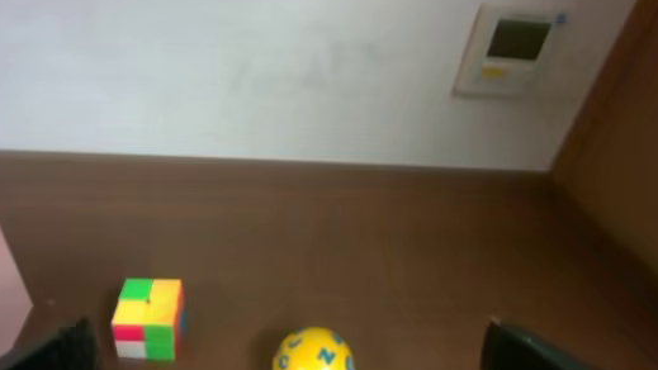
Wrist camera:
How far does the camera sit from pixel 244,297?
Around 424 mm.

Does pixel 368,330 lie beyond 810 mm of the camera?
no

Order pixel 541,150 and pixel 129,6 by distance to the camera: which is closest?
It's pixel 129,6.

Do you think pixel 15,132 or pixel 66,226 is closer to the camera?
The closer one is pixel 66,226.

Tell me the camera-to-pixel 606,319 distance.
I'd say 483 mm.

